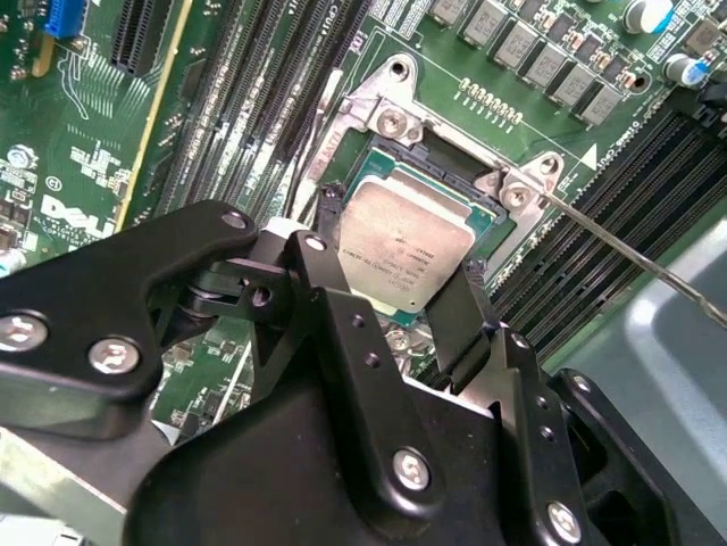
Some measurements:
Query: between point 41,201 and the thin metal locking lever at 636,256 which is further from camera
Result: Point 41,201.
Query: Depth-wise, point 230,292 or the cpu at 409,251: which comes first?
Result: Point 230,292.
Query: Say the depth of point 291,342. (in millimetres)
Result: Roughly 96 mm.
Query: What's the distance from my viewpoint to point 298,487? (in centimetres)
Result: Roughly 5.9 cm.
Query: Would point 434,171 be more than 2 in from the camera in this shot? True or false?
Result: True.
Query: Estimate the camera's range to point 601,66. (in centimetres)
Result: Roughly 12.5 cm.
